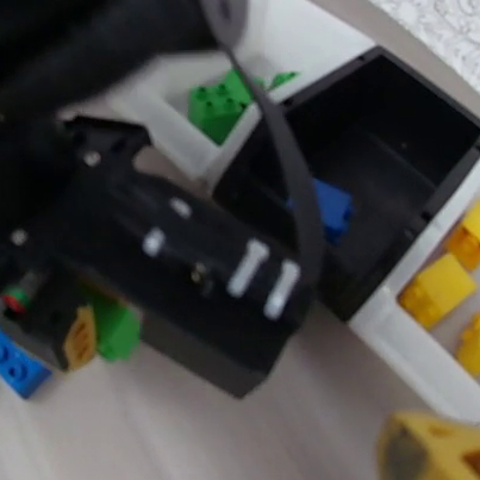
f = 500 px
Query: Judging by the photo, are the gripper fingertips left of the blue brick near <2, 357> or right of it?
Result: right
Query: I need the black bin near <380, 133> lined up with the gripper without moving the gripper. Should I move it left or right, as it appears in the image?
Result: left
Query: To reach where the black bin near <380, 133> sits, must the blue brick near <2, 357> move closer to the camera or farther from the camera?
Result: farther
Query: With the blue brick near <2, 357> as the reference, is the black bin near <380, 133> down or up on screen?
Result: up
